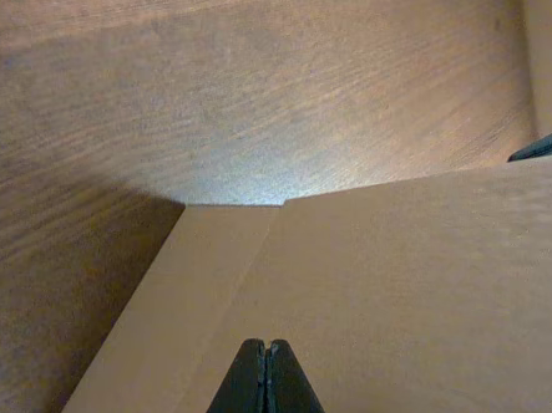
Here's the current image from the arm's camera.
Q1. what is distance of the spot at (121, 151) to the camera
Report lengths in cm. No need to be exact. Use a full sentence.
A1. In this image, the depth of the spot at (121, 151) is roughly 25 cm.

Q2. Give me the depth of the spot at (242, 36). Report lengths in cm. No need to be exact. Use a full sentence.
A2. The camera sees the spot at (242, 36) at a depth of 31 cm.

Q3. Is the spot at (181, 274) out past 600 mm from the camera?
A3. No

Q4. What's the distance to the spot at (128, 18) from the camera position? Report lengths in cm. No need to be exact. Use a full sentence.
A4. Relative to the camera, the spot at (128, 18) sits at a depth of 25 cm.

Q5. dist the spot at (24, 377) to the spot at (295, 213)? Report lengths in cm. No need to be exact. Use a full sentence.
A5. The direct distance between the spot at (24, 377) and the spot at (295, 213) works out to 17 cm.

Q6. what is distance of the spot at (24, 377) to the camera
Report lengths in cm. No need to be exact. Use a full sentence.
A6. The z-distance from the camera to the spot at (24, 377) is 22 cm.

